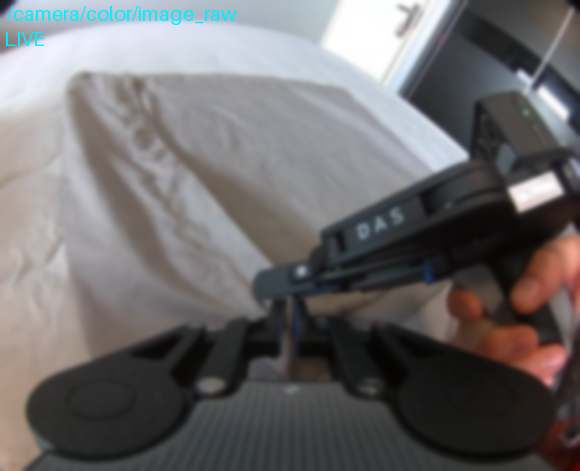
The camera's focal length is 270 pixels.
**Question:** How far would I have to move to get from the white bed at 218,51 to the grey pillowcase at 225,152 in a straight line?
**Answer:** Measured in 3D, the distance from the white bed at 218,51 to the grey pillowcase at 225,152 is 0.523 m.

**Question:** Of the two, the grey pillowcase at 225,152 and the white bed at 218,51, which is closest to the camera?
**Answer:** Between the grey pillowcase at 225,152 and the white bed at 218,51, the one that comes first in depth is the grey pillowcase.

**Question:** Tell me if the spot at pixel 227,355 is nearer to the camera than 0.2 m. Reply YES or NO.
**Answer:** YES.

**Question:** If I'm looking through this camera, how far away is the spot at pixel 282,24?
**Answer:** The spot at pixel 282,24 is at a depth of 1.705 m.

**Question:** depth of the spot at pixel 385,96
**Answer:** The camera is separated from the spot at pixel 385,96 by 0.875 m.

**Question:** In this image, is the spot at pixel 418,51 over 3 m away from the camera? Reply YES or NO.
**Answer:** NO.

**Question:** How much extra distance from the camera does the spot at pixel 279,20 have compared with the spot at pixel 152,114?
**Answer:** Taking the spot at pixel 152,114 as the reference, the spot at pixel 279,20 is farther away by 1.330 m.

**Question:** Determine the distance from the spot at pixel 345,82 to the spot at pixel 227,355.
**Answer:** The segment joining the spot at pixel 345,82 and the spot at pixel 227,355 has a length of 0.931 m.

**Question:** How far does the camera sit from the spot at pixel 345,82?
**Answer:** Along the camera's viewing axis, the spot at pixel 345,82 is 0.784 m out.

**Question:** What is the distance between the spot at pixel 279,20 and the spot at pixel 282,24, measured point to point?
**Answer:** The estimated distance from the spot at pixel 282,24 to the spot at pixel 279,20 is 0.046 m.

